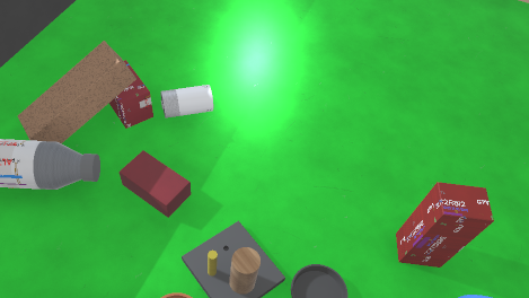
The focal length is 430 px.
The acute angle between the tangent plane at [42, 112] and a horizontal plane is 26 degrees.
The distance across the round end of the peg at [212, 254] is 0.3 inches.
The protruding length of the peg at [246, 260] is 2.1 inches.
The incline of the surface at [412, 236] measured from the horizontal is 90 degrees.
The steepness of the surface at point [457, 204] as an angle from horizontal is 0 degrees.
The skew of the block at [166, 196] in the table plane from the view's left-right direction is 34 degrees.
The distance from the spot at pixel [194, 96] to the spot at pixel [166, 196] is 5.7 inches.
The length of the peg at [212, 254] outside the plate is 1.6 inches.
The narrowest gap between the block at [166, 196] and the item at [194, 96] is 2.6 inches.
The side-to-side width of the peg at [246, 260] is 1.0 inches.
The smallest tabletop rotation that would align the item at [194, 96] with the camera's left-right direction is 17 degrees.
